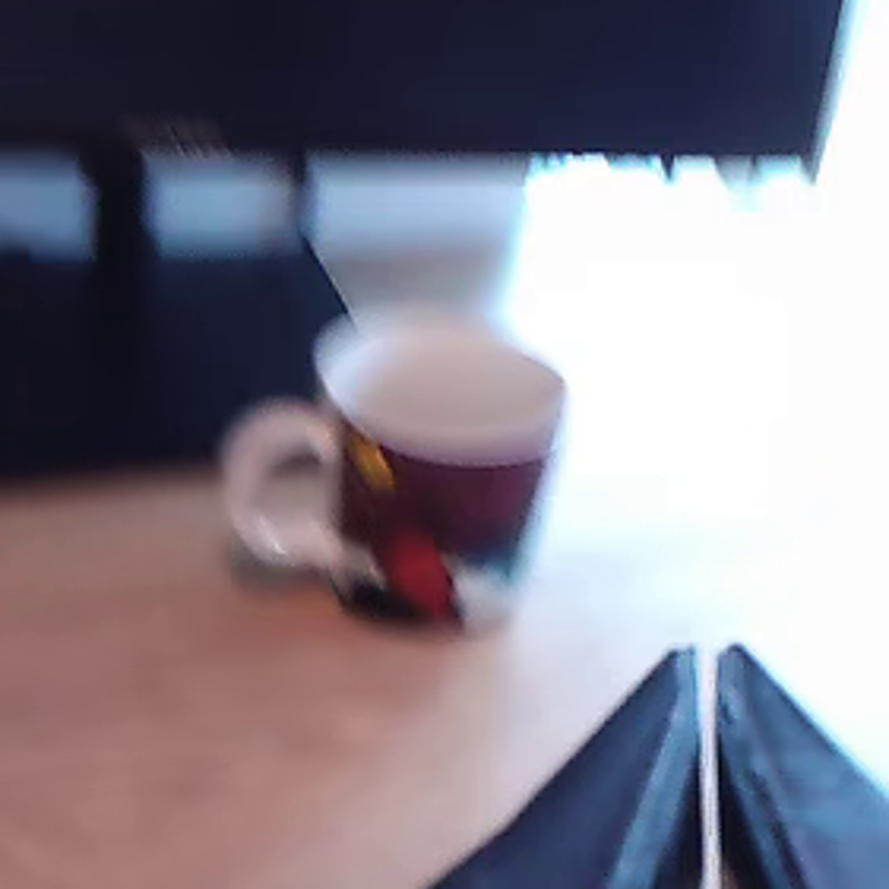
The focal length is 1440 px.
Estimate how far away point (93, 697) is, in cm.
41.4
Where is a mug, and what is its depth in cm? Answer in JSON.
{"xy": [469, 444], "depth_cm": 43.0}
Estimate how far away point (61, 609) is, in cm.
44.3
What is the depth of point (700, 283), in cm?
74.5
